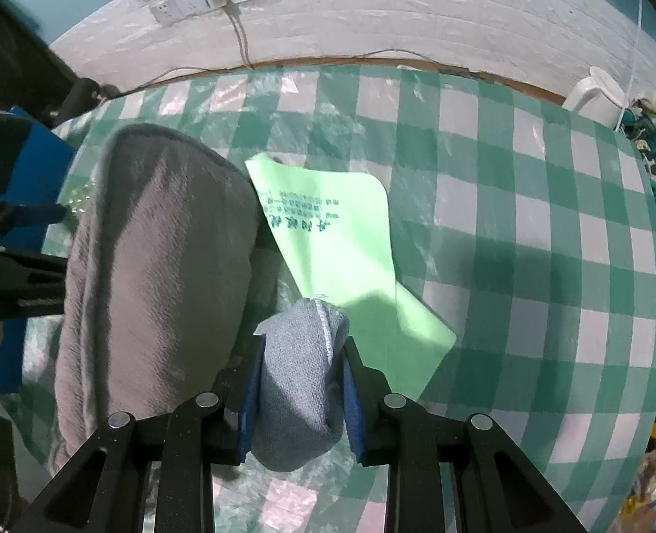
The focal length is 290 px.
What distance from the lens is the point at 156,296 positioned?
11.1 centimetres

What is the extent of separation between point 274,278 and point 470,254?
0.403 ft

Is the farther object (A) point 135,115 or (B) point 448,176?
(A) point 135,115

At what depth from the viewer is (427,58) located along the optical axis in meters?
0.599

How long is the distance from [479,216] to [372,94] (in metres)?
0.112

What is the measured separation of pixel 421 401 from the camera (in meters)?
0.150

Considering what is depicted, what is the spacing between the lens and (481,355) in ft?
0.498

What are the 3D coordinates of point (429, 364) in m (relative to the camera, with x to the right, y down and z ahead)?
(0.059, 0.055, 0.155)

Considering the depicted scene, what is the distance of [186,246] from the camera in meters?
0.124

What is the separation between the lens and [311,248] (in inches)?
6.71

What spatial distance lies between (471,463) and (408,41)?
31.94 inches

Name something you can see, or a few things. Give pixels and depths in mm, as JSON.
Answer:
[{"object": "light green sheet", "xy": [341, 249], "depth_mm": 168}, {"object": "rolled grey-blue cloth", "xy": [298, 407], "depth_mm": 89}, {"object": "grey towel", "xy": [155, 268], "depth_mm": 113}]

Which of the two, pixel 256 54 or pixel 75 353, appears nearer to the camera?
pixel 75 353

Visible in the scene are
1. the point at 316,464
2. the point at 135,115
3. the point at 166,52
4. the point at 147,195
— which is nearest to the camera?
the point at 147,195

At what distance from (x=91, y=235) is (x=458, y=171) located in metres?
0.212

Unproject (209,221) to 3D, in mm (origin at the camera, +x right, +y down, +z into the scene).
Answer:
(-58, -22, 135)

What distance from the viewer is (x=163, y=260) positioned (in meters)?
0.115

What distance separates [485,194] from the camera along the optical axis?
0.171m
